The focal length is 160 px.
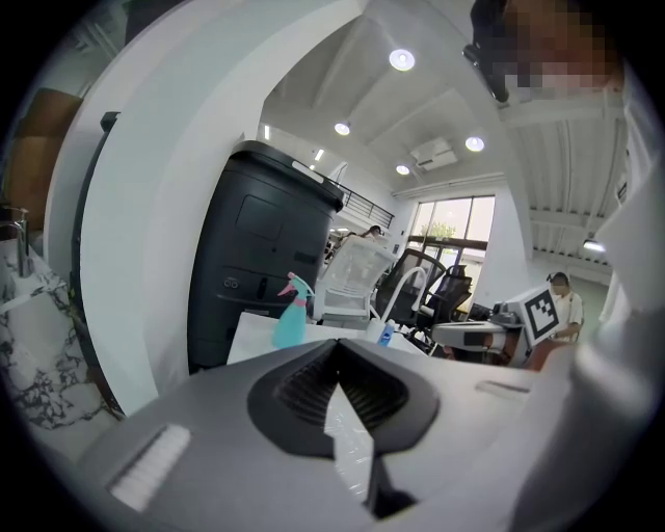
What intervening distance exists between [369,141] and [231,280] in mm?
6458

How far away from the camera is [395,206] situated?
6.829m

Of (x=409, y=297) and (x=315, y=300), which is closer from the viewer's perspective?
(x=315, y=300)

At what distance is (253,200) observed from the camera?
0.472 metres

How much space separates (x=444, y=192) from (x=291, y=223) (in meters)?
6.515

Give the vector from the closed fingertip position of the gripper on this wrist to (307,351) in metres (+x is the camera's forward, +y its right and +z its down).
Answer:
(-0.024, -0.024, -0.001)

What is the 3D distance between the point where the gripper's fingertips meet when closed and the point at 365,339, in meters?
0.493

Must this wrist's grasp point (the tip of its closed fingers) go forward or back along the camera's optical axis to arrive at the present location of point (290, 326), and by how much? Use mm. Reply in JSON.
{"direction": "forward", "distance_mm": 269}

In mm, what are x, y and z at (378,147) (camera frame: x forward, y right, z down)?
(4825, 1622, -4308)

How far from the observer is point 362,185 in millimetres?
6020

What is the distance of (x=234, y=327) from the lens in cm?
51.5

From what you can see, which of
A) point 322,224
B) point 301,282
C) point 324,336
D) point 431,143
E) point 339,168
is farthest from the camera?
point 339,168

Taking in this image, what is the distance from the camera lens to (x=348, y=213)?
603.8 cm

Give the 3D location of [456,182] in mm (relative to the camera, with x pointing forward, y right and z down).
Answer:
(4069, 4073, -2740)

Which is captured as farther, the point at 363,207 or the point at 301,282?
the point at 363,207

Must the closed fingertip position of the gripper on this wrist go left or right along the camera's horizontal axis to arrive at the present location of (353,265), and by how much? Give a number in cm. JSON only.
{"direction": "right", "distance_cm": 10.8}

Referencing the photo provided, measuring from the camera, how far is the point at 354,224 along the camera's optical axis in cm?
623.4

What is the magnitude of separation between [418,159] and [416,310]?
5.966m

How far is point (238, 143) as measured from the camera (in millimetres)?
382

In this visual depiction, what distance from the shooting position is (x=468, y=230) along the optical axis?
4.081m

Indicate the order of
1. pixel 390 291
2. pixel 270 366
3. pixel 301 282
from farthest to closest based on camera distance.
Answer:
pixel 390 291 > pixel 301 282 > pixel 270 366

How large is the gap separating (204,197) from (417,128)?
5.650 metres

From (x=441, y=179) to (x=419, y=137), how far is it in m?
1.659

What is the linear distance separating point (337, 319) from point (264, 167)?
0.863 metres

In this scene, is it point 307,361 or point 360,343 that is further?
point 360,343

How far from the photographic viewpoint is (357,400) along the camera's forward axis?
3.24 inches

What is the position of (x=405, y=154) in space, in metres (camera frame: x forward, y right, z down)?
(4.632, 2.552, -3.950)
